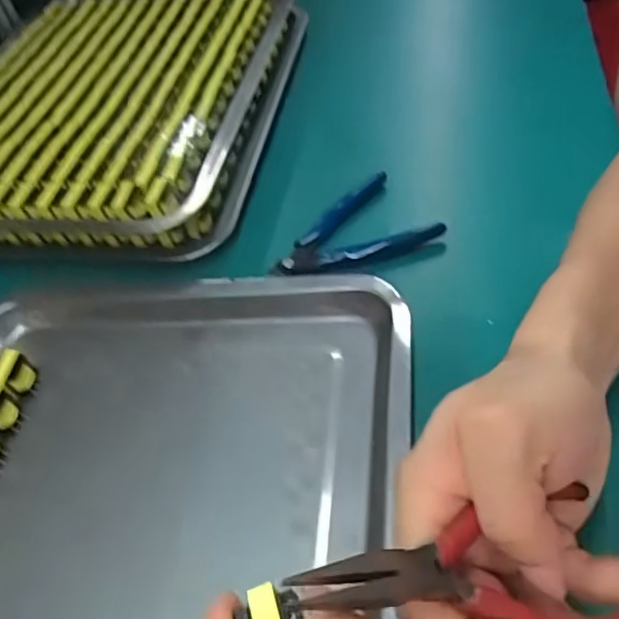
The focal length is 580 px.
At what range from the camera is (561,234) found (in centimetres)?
114.2

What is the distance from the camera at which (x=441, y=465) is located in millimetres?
200

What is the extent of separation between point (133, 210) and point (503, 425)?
30.2cm

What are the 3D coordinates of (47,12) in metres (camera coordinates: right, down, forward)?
(-0.269, -0.306, 0.616)

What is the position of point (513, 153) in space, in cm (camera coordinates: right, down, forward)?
(36.8, -28.1, 102.0)

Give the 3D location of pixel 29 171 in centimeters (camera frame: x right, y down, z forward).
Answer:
(-20.7, -10.2, 44.5)

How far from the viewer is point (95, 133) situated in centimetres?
46.1

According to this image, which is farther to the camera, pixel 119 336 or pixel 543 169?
pixel 543 169

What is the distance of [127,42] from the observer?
55.7 centimetres

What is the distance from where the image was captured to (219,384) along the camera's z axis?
35.8 centimetres

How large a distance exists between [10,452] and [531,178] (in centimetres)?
99.2

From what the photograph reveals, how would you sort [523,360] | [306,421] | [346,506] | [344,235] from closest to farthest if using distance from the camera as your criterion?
[523,360], [346,506], [306,421], [344,235]

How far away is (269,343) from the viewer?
0.37 m

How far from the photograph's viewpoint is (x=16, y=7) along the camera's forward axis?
63.5 centimetres

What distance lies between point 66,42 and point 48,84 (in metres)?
0.07

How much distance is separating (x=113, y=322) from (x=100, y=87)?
236mm

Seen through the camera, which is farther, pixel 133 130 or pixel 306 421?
pixel 133 130

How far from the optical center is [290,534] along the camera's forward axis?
0.955ft

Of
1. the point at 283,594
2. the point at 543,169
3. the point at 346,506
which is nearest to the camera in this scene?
the point at 283,594

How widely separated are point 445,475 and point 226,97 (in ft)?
1.27

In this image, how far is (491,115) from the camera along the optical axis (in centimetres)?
93.6

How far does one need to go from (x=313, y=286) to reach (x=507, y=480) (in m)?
0.20

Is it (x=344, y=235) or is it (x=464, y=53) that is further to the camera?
(x=464, y=53)
